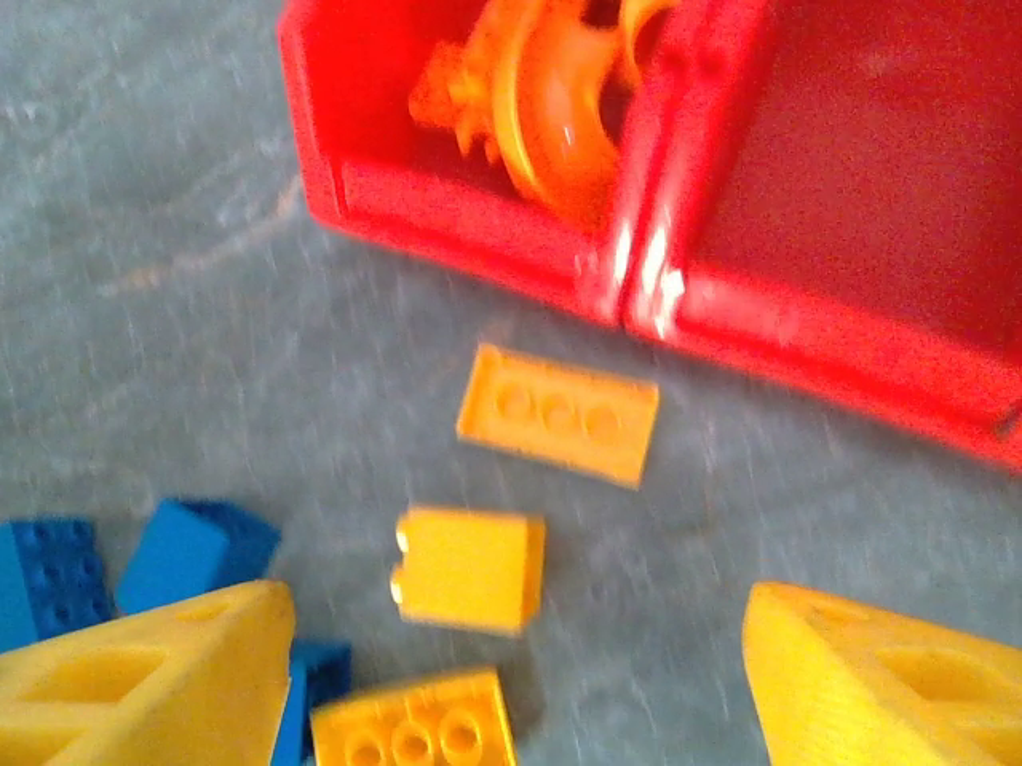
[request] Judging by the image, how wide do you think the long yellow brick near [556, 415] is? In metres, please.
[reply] 0.033
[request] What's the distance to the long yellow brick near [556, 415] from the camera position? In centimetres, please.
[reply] 21.3
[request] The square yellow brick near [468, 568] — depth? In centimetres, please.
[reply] 18.9
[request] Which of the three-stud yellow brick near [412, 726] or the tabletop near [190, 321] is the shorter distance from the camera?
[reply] three-stud yellow brick
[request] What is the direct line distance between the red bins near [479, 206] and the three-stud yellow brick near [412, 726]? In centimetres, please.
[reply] 16.4
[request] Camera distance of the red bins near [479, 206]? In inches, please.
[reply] 7.7
